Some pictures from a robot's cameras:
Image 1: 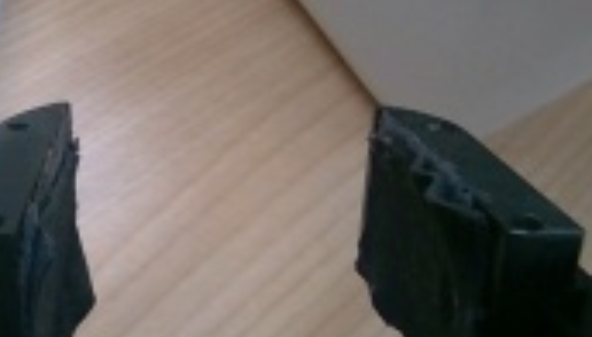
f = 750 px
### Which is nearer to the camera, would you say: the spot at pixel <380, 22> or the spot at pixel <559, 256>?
spot at pixel <559, 256>

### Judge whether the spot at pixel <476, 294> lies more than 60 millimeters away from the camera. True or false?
true

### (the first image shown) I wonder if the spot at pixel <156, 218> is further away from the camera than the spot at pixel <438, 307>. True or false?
true

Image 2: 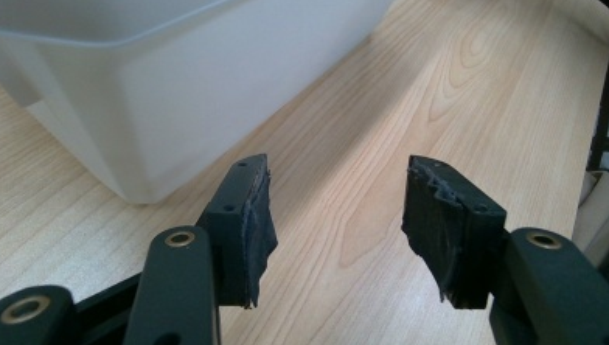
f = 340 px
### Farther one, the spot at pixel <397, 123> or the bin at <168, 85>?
spot at pixel <397, 123>

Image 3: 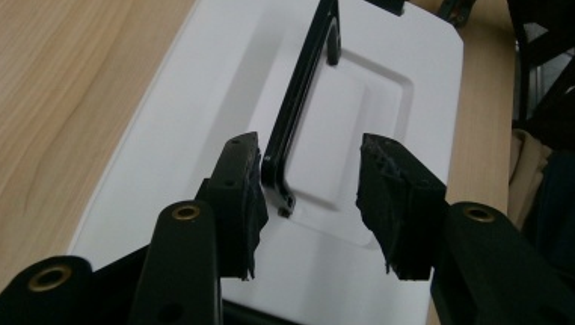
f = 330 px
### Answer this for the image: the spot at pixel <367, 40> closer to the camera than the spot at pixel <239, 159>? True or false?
false

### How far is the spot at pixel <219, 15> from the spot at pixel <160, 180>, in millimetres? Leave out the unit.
109

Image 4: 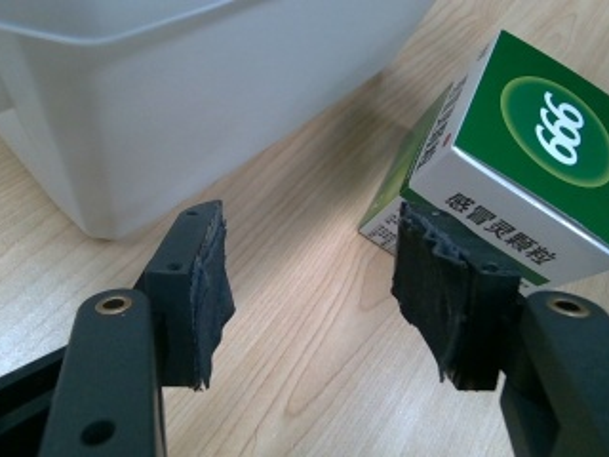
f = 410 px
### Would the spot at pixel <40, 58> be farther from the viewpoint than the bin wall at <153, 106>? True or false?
false

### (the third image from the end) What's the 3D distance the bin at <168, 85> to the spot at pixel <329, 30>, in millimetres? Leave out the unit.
110

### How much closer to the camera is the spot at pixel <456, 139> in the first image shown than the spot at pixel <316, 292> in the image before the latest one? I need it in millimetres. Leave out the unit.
63

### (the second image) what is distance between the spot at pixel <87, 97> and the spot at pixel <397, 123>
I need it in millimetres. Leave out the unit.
184

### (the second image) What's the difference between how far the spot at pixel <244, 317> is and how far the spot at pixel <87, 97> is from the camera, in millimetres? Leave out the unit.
64

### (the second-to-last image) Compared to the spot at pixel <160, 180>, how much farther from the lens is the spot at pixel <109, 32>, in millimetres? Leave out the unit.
148

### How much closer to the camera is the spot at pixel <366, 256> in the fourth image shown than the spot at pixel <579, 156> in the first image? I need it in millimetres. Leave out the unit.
33

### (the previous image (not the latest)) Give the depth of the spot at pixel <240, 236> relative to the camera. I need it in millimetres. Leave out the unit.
78

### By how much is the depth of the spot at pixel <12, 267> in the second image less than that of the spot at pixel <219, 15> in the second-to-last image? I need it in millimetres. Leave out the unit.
65

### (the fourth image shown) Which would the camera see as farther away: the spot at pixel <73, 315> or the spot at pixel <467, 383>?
spot at pixel <73, 315>

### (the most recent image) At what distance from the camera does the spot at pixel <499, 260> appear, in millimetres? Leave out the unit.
81

